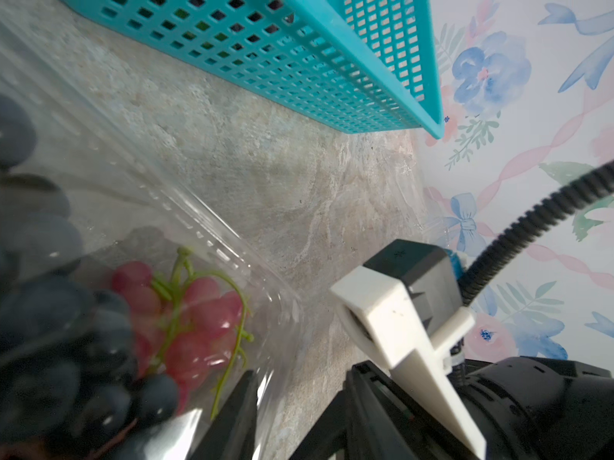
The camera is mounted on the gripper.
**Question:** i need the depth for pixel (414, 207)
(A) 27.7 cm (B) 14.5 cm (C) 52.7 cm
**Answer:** C

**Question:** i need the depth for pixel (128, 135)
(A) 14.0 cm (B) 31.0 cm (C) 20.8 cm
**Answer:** A

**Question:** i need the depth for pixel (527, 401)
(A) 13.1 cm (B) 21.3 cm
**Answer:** A

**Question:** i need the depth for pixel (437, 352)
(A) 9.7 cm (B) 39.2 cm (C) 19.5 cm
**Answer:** A

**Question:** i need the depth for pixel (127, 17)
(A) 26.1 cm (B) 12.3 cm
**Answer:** B

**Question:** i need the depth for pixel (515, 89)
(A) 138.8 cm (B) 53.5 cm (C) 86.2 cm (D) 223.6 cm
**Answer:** B

